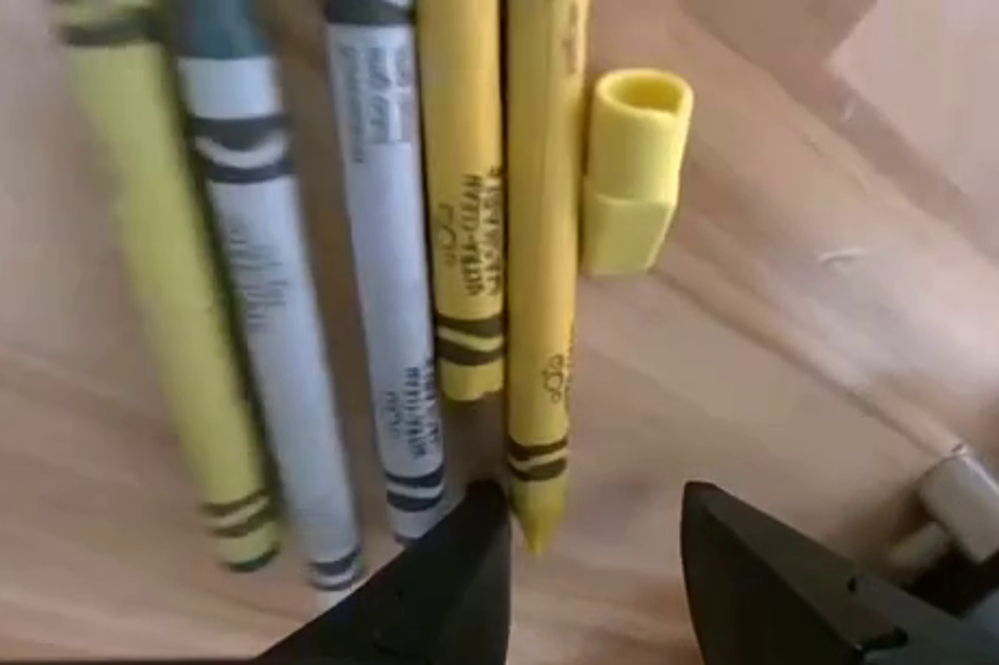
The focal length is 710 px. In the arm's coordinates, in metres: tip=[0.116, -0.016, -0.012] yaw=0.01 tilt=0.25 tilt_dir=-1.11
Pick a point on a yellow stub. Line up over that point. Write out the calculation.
Yellow stub: at (643, 98)
Going straight down, the gripper lands at: (598, 482)
Offset right in the picture ≈ 0.001 m
Offset up in the picture ≈ 0.060 m
Picture right, in the arm's axes = (cos(yaw), sin(yaw)) = (cos(0.01), sin(0.01)) = (1.000, 0.010)
Picture up, in the arm's axes = (-sin(yaw), cos(yaw)) = (-0.010, 1.000)
Move = offset right × picture right + offset up × picture up = 0.001 × (1.000, 0.010) + 0.060 × (-0.010, 1.000) = (0.000, 0.060) m
New position = tip + move = (0.116, -0.016) + (0.000, 0.060) = (0.116, 0.044) m
Distance to move = √(0.000² + 0.060²) = 0.060 m
Lined up before moving (within 0.02 m)? 0.060 ≥ 0.02, so no
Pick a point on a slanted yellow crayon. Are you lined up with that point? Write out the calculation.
Slanted yellow crayon: at (474, 181)
Going straight down, the gripper lands at: (598, 482)
Offset right in the picture ≈ -0.018 m
Offset up in the picture ≈ 0.051 m
Picture right, in the arm's axes = (cos(yaw), sin(yaw)) = (cos(0.01), sin(0.01)) = (1.000, 0.010)
Picture up, in the arm's axes = (-sin(yaw), cos(yaw)) = (-0.010, 1.000)
Move = offset right × picture right + offset up × picture up = -0.018 × (1.000, 0.010) + 0.051 × (-0.010, 1.000) = (-0.019, 0.051) m
New position = tip + move = (0.116, -0.016) + (-0.019, 0.051) = (0.097, 0.035) m
Distance to move = √((-0.019)² + 0.051²) = 0.054 m
Lined up (within 0.02 m)? 0.054 ≥ 0.02, so no
